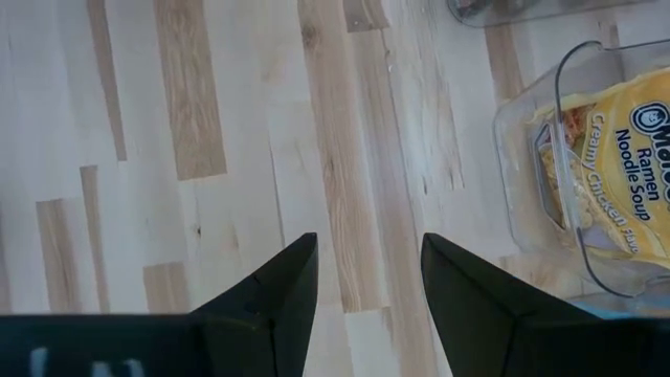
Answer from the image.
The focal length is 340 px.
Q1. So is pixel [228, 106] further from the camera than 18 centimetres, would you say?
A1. yes

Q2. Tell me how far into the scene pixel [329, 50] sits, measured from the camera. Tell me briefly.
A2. Depth: 32.1 centimetres.

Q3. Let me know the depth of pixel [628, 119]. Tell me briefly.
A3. Looks like 23.9 centimetres.

